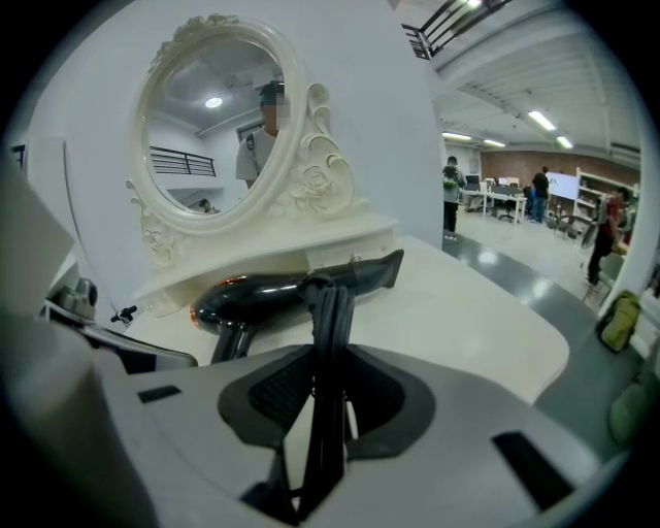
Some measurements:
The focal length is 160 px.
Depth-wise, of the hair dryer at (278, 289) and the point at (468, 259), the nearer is the hair dryer at (278, 289).
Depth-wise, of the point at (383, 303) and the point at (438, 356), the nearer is the point at (438, 356).
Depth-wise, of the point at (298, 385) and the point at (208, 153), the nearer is the point at (298, 385).
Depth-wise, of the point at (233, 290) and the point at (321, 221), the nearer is the point at (233, 290).
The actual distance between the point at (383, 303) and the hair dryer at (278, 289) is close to 14.4 cm.
